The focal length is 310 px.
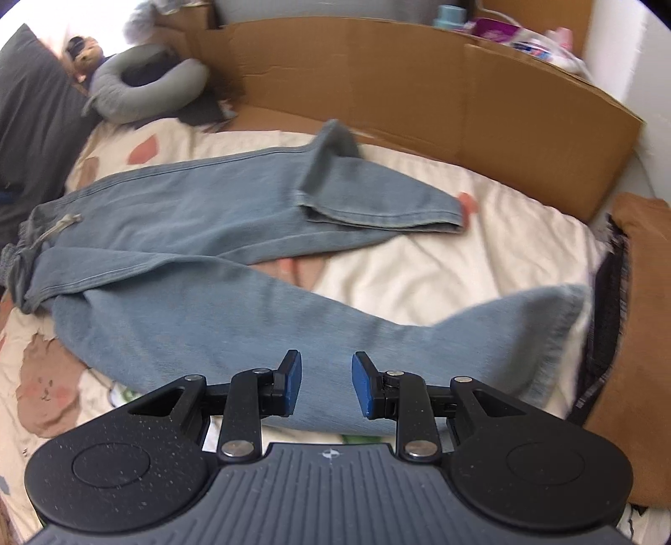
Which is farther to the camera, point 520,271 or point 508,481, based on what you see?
point 520,271

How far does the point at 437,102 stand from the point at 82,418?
2.128ft

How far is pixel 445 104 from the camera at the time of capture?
0.37 meters

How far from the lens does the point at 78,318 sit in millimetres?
326

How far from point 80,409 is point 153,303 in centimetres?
18.7

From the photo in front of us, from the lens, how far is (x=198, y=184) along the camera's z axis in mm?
453

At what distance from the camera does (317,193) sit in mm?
369

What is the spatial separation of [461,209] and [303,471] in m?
0.37

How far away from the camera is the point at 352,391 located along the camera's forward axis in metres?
0.28

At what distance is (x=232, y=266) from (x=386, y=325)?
0.614ft

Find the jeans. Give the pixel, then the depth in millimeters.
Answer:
[235, 252], 365 millimeters

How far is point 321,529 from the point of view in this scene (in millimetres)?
36

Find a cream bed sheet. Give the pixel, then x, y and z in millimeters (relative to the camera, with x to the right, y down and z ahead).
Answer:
(420,268), at (98, -14, 337)

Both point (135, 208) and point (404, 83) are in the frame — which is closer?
point (404, 83)

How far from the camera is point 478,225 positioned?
348 mm

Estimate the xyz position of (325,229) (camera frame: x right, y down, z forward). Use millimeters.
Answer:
(-7, -60, 360)

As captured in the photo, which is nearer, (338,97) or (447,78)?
(447,78)

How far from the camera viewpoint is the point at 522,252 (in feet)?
1.07

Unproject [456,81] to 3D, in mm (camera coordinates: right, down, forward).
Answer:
(165, -264, 325)
